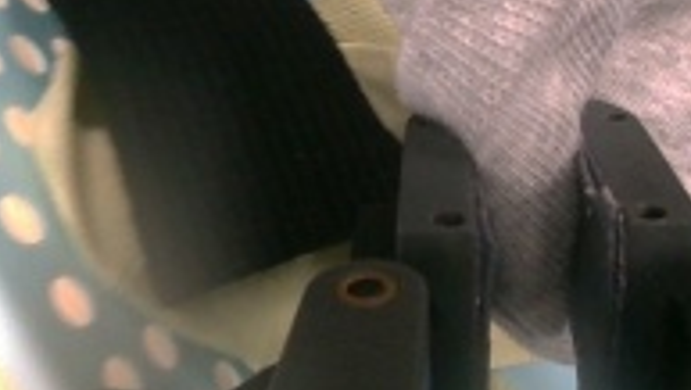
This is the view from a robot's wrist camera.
What's the depth to the point at (374, 127)?
[A] 0.08 m
[B] 0.04 m
[C] 0.16 m
[D] 0.02 m
C
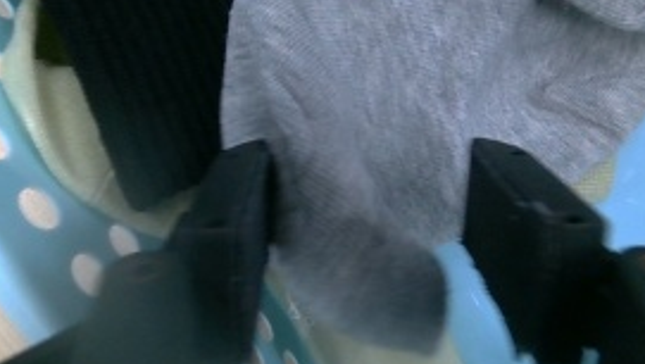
What's the depth to the point at (612, 151)?
[A] 0.13 m
[B] 0.03 m
[C] 0.06 m
A
